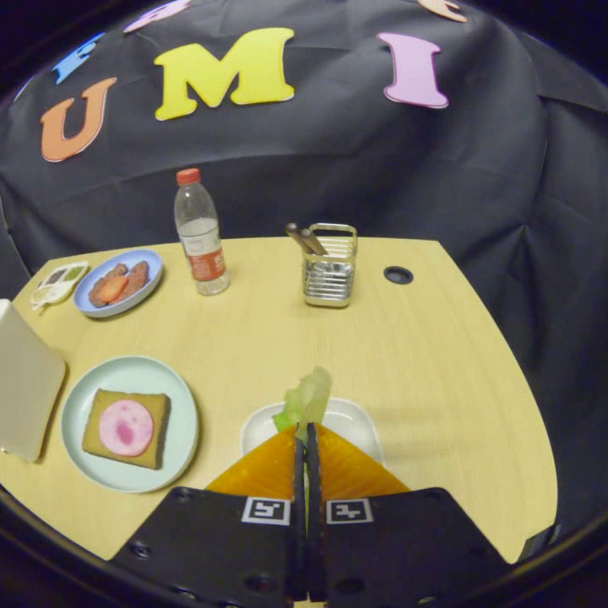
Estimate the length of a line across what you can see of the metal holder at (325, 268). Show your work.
Actual size ≈ 7.5 cm
Edge pixels: (302, 262), (354, 267)
Size in pixels = √((354 − 302)² + (267 − 262)²) = 52 px
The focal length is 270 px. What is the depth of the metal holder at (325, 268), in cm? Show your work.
Distance = focal length × actual size / size in pixels = 270 × 7.5 / 52 = 38.9 cm
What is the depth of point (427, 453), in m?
0.232
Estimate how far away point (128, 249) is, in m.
0.570
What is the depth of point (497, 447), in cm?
22.0
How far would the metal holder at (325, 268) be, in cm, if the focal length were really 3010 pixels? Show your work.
Distance = focal length × actual size / size in pixels = 3010 × 7.5 / 52 = 434.1 cm
